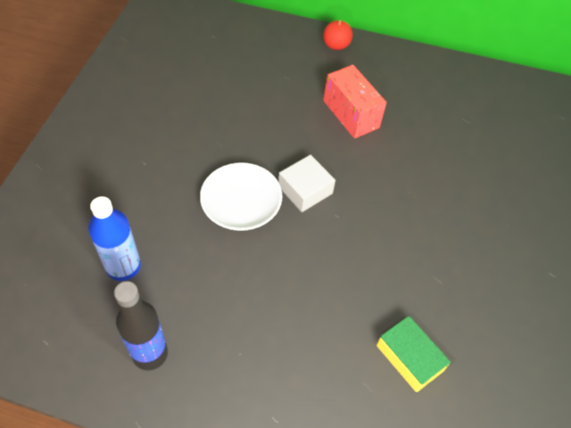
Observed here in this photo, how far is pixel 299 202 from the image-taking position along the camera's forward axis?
112.5 cm

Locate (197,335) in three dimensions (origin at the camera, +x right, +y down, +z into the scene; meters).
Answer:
(-0.148, 0.205, 0.992)

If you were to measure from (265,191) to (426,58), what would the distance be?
53.8cm

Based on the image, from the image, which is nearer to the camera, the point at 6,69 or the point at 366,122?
the point at 366,122

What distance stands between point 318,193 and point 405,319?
28.7 cm

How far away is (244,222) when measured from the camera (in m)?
1.11

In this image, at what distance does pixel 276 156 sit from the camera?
3.970 ft

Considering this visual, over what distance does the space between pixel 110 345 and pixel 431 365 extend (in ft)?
1.71

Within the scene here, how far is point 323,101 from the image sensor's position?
4.268ft

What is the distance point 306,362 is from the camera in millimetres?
978

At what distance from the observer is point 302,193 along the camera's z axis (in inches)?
43.59

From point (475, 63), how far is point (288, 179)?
0.58 m

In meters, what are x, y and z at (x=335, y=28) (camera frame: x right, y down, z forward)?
(0.113, -0.419, 1.345)

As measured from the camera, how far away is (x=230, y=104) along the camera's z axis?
1.28 m

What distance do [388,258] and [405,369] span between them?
0.718ft

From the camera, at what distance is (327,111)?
1284mm

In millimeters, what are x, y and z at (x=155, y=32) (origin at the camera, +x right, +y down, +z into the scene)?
(-308, -431, 1396)

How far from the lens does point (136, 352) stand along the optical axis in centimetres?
88.6

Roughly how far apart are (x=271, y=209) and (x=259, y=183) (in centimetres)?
7.0
